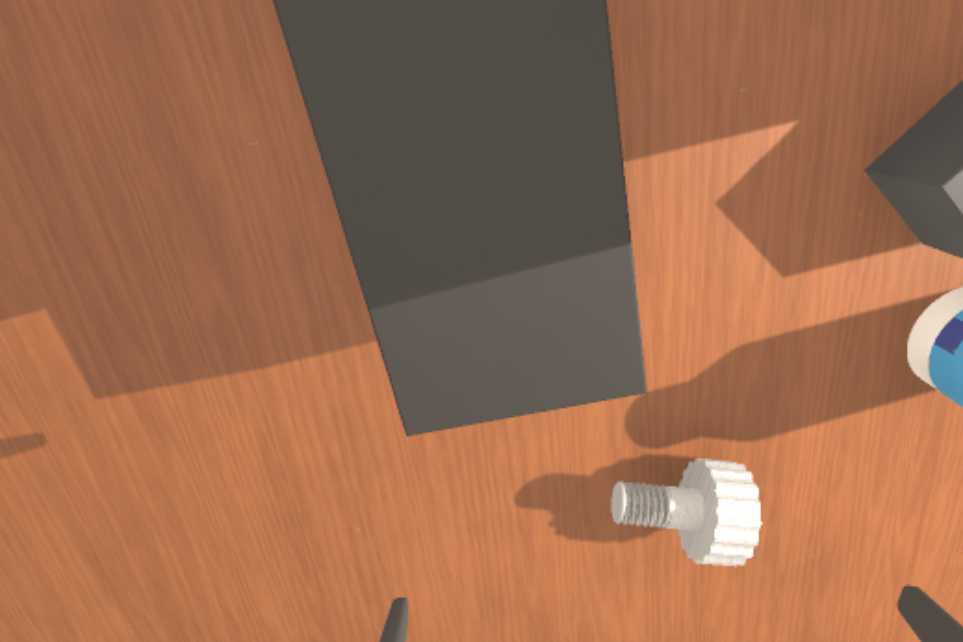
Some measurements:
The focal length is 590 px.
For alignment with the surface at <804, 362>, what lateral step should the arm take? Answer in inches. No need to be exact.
right 5
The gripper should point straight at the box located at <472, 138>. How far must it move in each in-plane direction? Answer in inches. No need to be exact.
left 1, up 3
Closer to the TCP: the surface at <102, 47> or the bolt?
bolt
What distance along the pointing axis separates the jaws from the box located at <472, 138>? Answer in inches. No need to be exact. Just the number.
3
